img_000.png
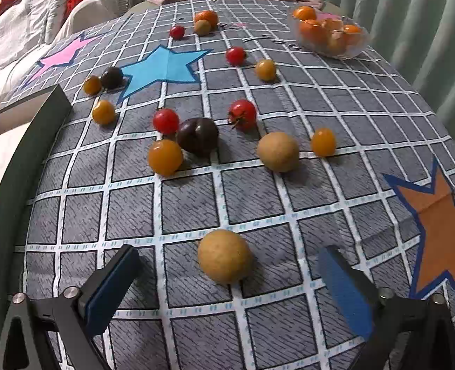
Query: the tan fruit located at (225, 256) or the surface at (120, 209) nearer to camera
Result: The tan fruit located at (225, 256).
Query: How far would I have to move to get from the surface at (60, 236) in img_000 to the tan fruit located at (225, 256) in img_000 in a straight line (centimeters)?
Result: 11.8 cm.
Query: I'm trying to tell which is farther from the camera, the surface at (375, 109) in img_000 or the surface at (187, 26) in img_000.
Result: The surface at (187, 26) in img_000.
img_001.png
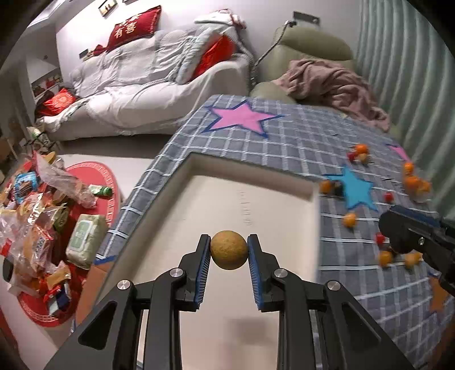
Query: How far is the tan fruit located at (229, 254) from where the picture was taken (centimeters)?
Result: 10.2 cm.
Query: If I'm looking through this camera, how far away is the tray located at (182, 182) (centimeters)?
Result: 26.3 cm.
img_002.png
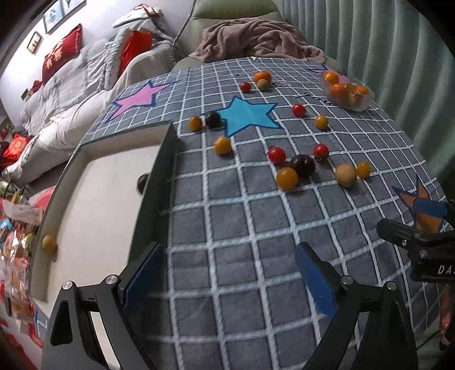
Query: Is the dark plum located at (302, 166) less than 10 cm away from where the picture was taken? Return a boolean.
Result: False
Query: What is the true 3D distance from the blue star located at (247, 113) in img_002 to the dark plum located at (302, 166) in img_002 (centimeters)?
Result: 14.6 cm.
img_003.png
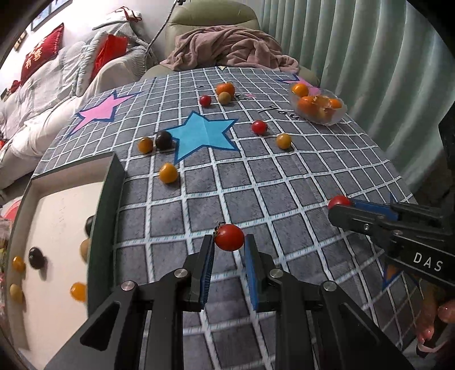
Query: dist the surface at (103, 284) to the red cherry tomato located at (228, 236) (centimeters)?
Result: 12.3 cm.
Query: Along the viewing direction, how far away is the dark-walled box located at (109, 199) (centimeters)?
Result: 15.5 cm.
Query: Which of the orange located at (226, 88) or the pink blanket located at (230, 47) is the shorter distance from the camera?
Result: The orange.
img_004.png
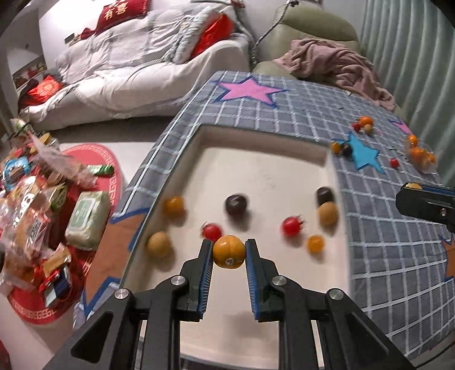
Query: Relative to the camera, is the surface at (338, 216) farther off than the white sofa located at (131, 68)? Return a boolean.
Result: False
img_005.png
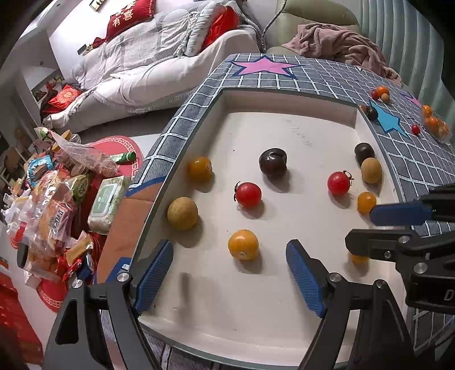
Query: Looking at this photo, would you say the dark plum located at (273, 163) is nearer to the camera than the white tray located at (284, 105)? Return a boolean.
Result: True
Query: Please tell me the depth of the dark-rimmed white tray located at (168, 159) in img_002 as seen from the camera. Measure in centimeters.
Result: 20.2 cm.
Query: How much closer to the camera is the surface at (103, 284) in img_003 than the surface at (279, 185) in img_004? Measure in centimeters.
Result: 13.3 cm.
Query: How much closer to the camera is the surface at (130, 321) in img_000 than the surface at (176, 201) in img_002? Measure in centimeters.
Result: 8.9 cm.
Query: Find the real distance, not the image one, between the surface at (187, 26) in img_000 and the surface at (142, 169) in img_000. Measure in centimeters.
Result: 30.3 cm.
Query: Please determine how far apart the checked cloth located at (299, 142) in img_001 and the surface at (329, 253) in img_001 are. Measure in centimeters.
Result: 25.6 cm.
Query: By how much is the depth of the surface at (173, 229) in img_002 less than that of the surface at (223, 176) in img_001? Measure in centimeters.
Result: 11.6 cm.
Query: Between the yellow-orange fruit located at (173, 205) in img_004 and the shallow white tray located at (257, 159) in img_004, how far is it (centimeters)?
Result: 14.2 cm.
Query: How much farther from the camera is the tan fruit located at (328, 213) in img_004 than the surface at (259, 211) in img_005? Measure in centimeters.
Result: 4.4 cm.
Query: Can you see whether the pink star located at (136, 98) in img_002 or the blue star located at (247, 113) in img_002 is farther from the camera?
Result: The pink star.
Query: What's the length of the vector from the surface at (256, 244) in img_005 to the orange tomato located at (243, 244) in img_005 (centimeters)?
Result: 1.0 cm.
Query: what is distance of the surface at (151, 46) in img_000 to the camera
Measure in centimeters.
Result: 25.4 cm.
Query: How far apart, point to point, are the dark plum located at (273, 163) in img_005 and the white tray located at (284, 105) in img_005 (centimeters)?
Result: 13.1 cm.
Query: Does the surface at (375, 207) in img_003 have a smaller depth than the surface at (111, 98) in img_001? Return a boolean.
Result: True
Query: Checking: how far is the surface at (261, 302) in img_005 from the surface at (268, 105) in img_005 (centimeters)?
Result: 24.0 cm.
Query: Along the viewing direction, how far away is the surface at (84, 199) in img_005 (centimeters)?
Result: 35.7 cm.
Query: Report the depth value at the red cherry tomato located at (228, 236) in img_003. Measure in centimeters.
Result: 11.6 cm.
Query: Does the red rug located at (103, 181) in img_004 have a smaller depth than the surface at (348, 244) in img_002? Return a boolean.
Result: False
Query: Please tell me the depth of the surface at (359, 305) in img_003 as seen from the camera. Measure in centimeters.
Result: 11.1 cm.
